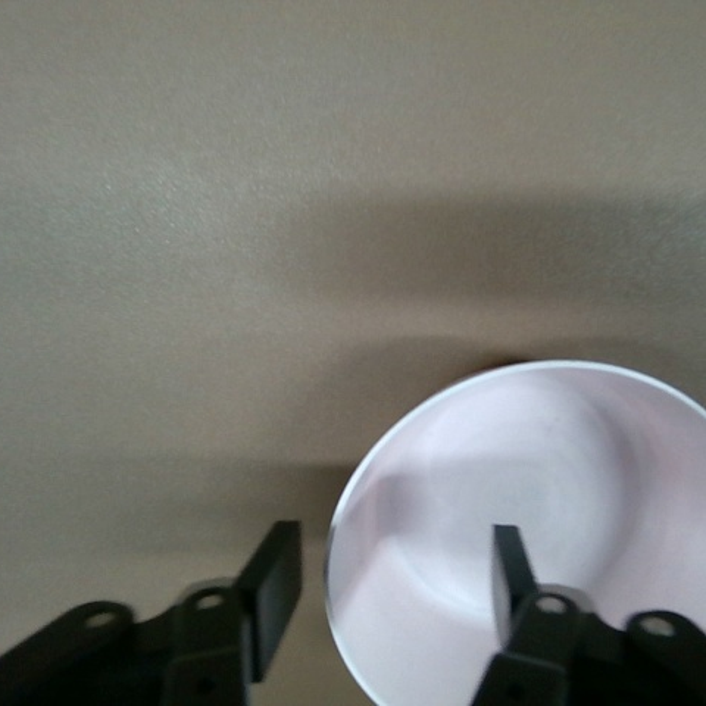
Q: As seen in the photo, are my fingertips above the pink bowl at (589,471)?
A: no
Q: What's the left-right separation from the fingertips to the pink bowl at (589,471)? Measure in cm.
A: 6.3 centimeters to the right
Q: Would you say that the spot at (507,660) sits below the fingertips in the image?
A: yes
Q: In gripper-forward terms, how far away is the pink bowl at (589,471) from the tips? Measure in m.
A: 0.028 meters
